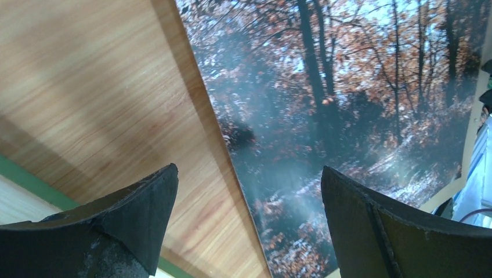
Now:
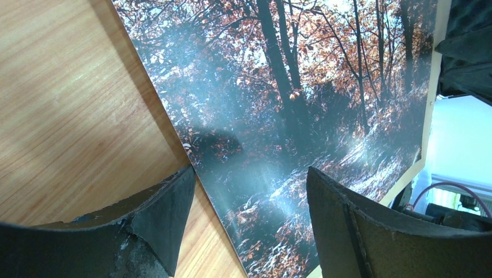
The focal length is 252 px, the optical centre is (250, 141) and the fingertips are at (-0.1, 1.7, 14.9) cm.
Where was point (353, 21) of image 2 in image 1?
[393, 33]
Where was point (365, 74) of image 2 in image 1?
[401, 85]
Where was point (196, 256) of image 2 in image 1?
[219, 233]
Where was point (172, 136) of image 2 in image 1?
[209, 127]
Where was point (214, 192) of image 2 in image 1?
[245, 181]
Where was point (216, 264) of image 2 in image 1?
[236, 245]
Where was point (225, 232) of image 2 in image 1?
[250, 218]
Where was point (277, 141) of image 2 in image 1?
[307, 142]
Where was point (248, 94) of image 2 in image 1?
[284, 97]
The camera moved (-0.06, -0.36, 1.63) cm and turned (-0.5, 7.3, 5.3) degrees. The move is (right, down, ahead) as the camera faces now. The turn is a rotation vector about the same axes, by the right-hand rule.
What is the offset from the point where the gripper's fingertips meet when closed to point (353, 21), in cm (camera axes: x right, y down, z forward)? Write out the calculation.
Match in image 1: (393, 33)
Lens distortion: small
Corrected for the turn = (393, 33) rotated by (0.5, -7.3, -5.3) degrees = (344, 26)
Shift in x = 344 - 353 = -9 px, too small to triangulate
Estimated depth ≈ 19.3 cm
Right of the camera ≈ 8.0 cm
Down from the camera ≈ -9.4 cm
From the fingertips = (right, down, depth) - fingertips = (8.0, -9.4, 19.3) - (-0.1, 1.7, 14.9) = (8.1, -11.1, 4.4) cm
Between the fingers? no
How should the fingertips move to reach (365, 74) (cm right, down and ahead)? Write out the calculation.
Match in image 1: (401, 85)
Lens distortion: small, but the parallax is too slight for a reliable depth
Estimated depth ≈ 22.3 cm
Right of the camera = (x - centre x) · depth / focal length = (365 - 250) · 22.3 / 252 = 10.2 cm
Down from the camera = (y - centre y) · depth / focal length = (74 - 141) · 22.3 / 252 = -5.9 cm
From the fingertips = (right, down, depth) - fingertips = (10.2, -5.9, 22.3) - (-0.1, 1.7, 14.9) = (10.3, -7.6, 7.4) cm
Between the fingers? no
